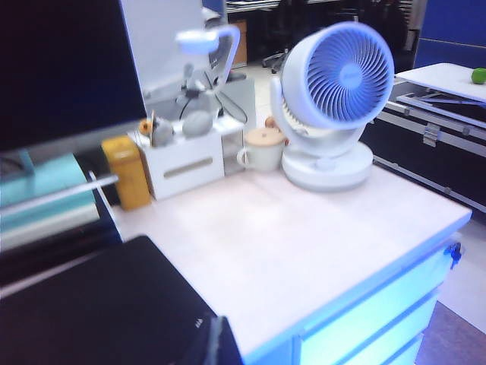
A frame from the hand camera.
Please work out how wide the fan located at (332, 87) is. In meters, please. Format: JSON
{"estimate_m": 0.222}
